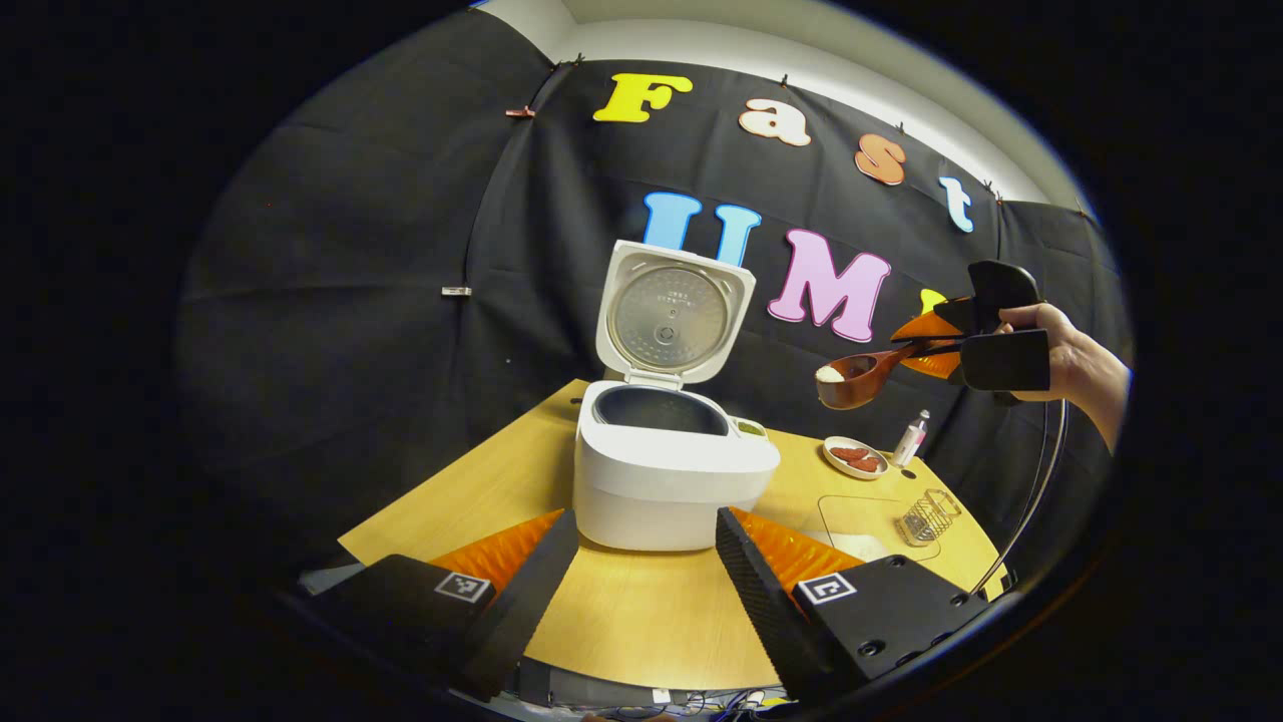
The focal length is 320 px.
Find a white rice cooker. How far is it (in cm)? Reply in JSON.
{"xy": [675, 459], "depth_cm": 29.7}
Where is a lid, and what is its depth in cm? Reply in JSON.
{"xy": [675, 294], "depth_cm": 49.9}
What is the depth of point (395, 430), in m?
0.659
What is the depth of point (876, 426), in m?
0.795
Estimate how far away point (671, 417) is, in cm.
54.0
